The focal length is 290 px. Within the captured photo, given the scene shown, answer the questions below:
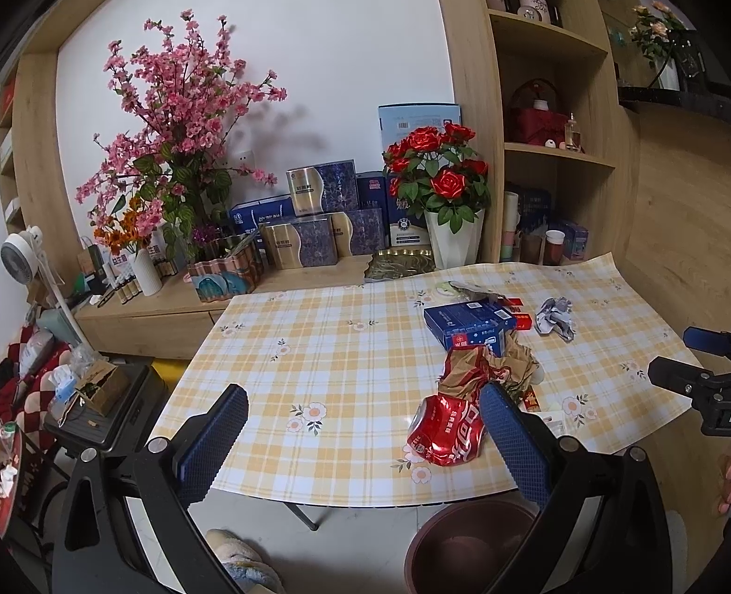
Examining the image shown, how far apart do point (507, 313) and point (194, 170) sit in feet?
3.37

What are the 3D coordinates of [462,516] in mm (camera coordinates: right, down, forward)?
(184, 410, 399)

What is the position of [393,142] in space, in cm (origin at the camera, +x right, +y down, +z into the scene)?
(9.2, -50.9, 84.6)

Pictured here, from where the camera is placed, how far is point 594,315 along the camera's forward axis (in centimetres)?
52.9

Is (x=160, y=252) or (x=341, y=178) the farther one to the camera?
(x=160, y=252)

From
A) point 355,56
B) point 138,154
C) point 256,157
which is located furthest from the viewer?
point 256,157

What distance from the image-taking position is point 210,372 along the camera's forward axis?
0.52 m

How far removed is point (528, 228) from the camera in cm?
94.5

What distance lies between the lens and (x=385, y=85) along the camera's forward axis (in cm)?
80.5

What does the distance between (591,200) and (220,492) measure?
158.2 cm

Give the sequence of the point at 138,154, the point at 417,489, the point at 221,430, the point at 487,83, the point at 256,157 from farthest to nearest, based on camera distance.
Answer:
the point at 256,157 > the point at 138,154 > the point at 487,83 > the point at 417,489 > the point at 221,430

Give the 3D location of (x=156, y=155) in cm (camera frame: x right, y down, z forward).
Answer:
(-71.2, -48.8, 69.9)

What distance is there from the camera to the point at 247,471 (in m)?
0.34

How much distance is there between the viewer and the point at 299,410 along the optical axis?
1.419 feet

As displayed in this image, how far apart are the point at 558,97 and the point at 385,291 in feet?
3.22

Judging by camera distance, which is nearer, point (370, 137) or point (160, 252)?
point (370, 137)

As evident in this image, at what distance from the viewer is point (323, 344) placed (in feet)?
1.86

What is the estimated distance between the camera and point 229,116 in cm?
82.8

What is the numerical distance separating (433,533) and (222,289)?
0.85m

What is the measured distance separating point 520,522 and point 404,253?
849 mm

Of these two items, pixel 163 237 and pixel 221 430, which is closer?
pixel 221 430

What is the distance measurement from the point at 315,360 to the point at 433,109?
829 mm

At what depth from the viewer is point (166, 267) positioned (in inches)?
42.68
